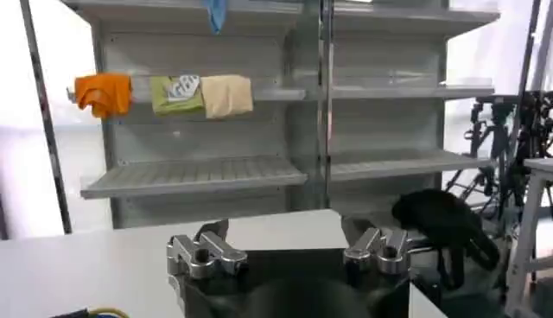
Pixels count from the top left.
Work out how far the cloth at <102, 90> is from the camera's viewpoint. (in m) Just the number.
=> 1.003
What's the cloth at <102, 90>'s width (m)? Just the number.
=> 0.188
